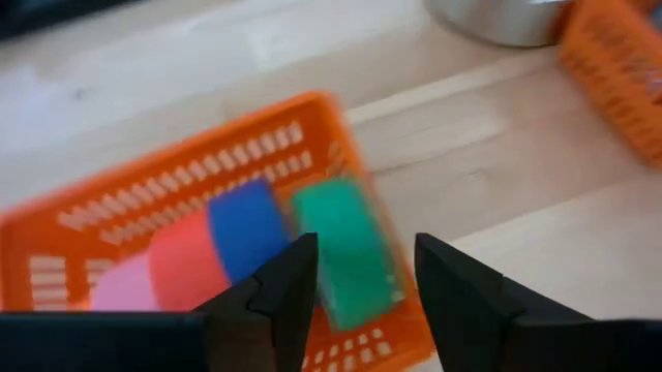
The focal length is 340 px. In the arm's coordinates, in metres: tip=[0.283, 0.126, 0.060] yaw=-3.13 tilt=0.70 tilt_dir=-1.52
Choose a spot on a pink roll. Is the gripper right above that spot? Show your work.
Pink roll: at (114, 296)
Spot straight below the gripper: (363, 254)
Offset right in the picture ≈ -0.088 m
Offset up in the picture ≈ -0.015 m
Picture right, in the arm's axes = (cos(yaw), sin(yaw)) = (cos(-3.13), sin(-3.13)) = (-1.000, -0.012)
Picture up, in the arm's axes = (-sin(yaw), cos(yaw)) = (0.012, -1.000)
Move = offset right × picture right + offset up × picture up = -0.088 × (-1.000, -0.012) + (-0.015) × (0.012, -1.000) = (0.088, 0.016) m
New position = tip + move = (0.283, 0.126) + (0.088, 0.016) = (0.371, 0.142) m
Length of the move = √(0.088² + 0.016²) = 0.089 m
Lined up (within 0.02 m)? 0.089 ≥ 0.02, so no
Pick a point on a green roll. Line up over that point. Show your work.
Green roll: at (342, 221)
Spot straight below the gripper: (363, 254)
Offset right in the picture ≈ -0.008 m
Offset up in the picture ≈ 0.012 m
Picture right, in the arm's axes = (cos(yaw), sin(yaw)) = (cos(-3.13), sin(-3.13)) = (-1.000, -0.012)
Picture up, in the arm's axes = (-sin(yaw), cos(yaw)) = (0.012, -1.000)
Move = offset right × picture right + offset up × picture up = -0.008 × (-1.000, -0.012) + 0.012 × (0.012, -1.000) = (0.008, -0.012) m
New position = tip + move = (0.283, 0.126) + (0.008, -0.012) = (0.291, 0.114) m
Length of the move = √(0.008² + (-0.012)²) = 0.014 m
Lined up already (within 0.02 m)? 0.014 < 0.02, so yes
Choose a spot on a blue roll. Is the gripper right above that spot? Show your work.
Blue roll: at (247, 221)
Spot straight below the gripper: (363, 254)
Offset right in the picture ≈ -0.043 m
Offset up in the picture ≈ 0.011 m
Picture right, in the arm's axes = (cos(yaw), sin(yaw)) = (cos(-3.13), sin(-3.13)) = (-1.000, -0.012)
Picture up, in the arm's axes = (-sin(yaw), cos(yaw)) = (0.012, -1.000)
Move = offset right × picture right + offset up × picture up = -0.043 × (-1.000, -0.012) + 0.011 × (0.012, -1.000) = (0.043, -0.010) m
New position = tip + move = (0.283, 0.126) + (0.043, -0.010) = (0.326, 0.116) m
Length of the move = √(0.043² + (-0.010)²) = 0.044 m
Lined up (within 0.02 m)? 0.044 ≥ 0.02, so no
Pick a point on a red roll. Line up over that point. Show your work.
Red roll: at (186, 265)
Spot straight below the gripper: (363, 254)
Offset right in the picture ≈ -0.062 m
Offset up in the picture ≈ -0.004 m
Picture right, in the arm's axes = (cos(yaw), sin(yaw)) = (cos(-3.13), sin(-3.13)) = (-1.000, -0.012)
Picture up, in the arm's axes = (-sin(yaw), cos(yaw)) = (0.012, -1.000)
Move = offset right × picture right + offset up × picture up = -0.062 × (-1.000, -0.012) + (-0.004) × (0.012, -1.000) = (0.062, 0.005) m
New position = tip + move = (0.283, 0.126) + (0.062, 0.005) = (0.345, 0.131) m
Length of the move = √(0.062² + 0.005²) = 0.062 m
Lined up already (within 0.02 m)? 0.062 ≥ 0.02, so no
